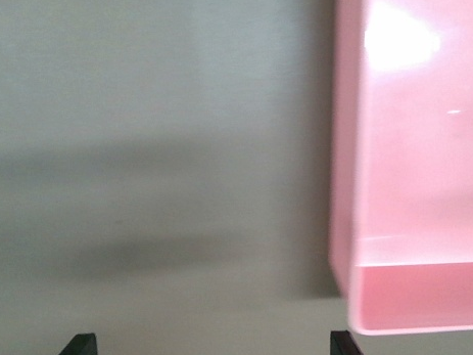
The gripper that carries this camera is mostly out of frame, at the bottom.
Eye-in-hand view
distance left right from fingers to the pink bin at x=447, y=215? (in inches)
8.5 to the right
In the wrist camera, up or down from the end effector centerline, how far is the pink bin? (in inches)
0.5 up
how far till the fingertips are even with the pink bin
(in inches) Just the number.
8.8
